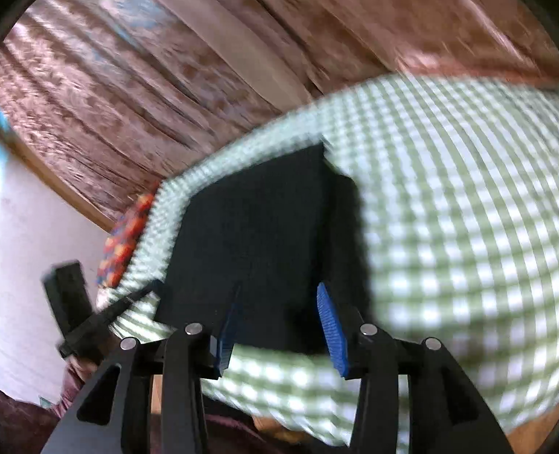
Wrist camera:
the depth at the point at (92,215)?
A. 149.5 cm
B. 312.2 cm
A. 149.5 cm
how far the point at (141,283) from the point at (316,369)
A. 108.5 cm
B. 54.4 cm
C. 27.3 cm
B. 54.4 cm
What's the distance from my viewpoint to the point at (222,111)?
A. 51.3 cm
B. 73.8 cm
A. 51.3 cm
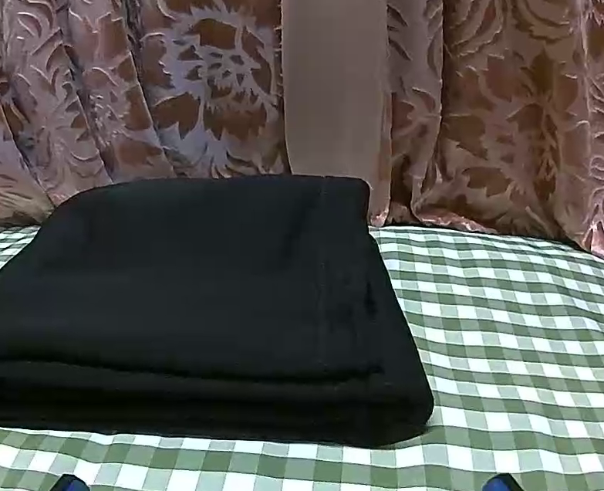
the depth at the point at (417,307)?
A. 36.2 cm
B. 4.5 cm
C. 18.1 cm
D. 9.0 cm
A. 36.2 cm
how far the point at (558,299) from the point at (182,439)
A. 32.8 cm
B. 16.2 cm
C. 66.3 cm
A. 32.8 cm
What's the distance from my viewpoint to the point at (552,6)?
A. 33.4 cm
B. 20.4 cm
A. 33.4 cm
